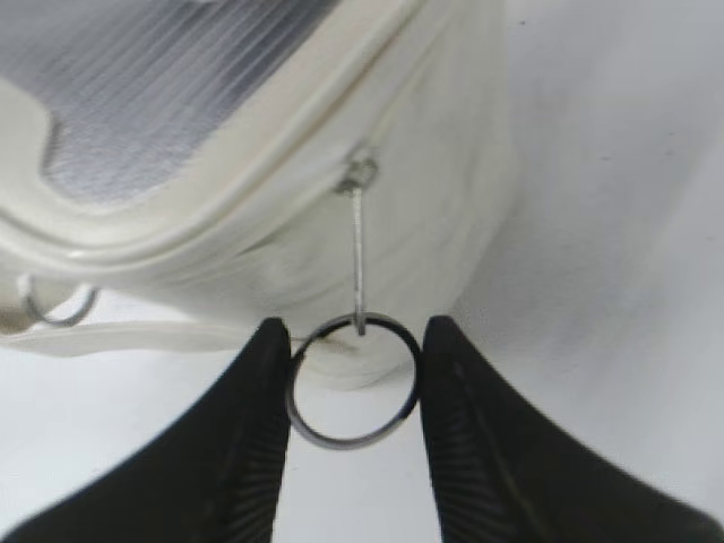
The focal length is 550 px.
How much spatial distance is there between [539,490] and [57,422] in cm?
22.7

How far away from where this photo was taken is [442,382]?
3.83 inches

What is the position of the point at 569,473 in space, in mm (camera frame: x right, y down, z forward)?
(25, 27, 67)

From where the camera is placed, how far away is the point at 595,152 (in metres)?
0.191

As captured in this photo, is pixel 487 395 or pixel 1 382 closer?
pixel 487 395

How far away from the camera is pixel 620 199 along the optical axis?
182 mm

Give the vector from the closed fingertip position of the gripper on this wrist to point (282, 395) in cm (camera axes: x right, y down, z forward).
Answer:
(-1.4, 0.1, -1.8)

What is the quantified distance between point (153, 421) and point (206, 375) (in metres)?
0.028

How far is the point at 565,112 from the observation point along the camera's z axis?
7.81 inches

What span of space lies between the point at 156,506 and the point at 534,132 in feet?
0.580

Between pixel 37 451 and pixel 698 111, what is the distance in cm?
28.0

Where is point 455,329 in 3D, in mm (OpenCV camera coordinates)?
(18, 16, 111)

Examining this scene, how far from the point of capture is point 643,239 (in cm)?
17.5

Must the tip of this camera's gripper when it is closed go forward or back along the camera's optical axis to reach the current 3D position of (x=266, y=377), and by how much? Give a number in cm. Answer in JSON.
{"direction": "back", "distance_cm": 2.8}

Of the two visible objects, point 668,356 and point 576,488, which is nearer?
point 576,488

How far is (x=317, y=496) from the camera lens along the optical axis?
186mm

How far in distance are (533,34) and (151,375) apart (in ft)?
0.651

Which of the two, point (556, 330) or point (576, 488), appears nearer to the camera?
point (576, 488)

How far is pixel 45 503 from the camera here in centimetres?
22.2

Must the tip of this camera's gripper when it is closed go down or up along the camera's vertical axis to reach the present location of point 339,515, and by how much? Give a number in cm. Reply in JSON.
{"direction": "down", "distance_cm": 6.0}

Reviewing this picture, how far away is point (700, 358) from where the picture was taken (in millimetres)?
161

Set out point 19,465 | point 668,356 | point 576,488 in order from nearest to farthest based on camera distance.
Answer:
point 576,488 < point 668,356 < point 19,465

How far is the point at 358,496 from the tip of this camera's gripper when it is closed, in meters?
0.081

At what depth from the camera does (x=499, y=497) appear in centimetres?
6.4

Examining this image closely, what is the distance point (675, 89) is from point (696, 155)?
0.082ft

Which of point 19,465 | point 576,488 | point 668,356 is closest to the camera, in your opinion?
point 576,488

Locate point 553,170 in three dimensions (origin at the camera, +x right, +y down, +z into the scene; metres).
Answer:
(0.066, -0.028, 0.194)
